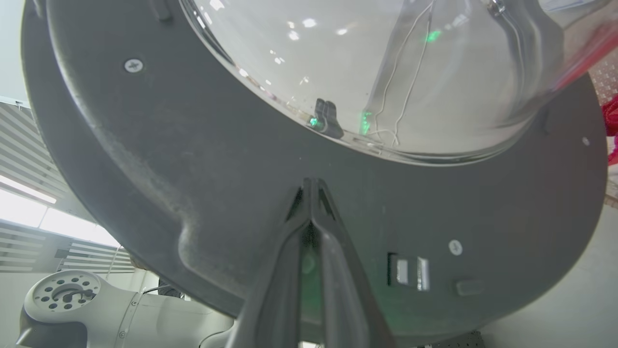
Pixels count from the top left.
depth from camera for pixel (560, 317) Close to 38.1 centimeters.
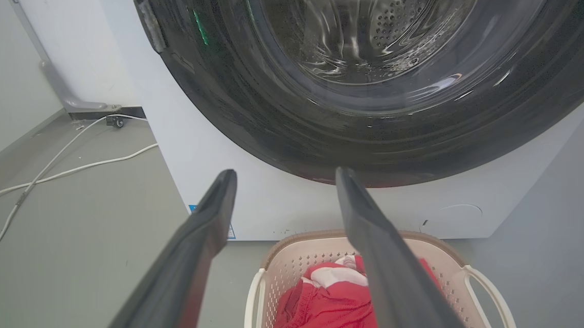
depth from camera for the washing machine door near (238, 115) Close to 29.0 centimeters.
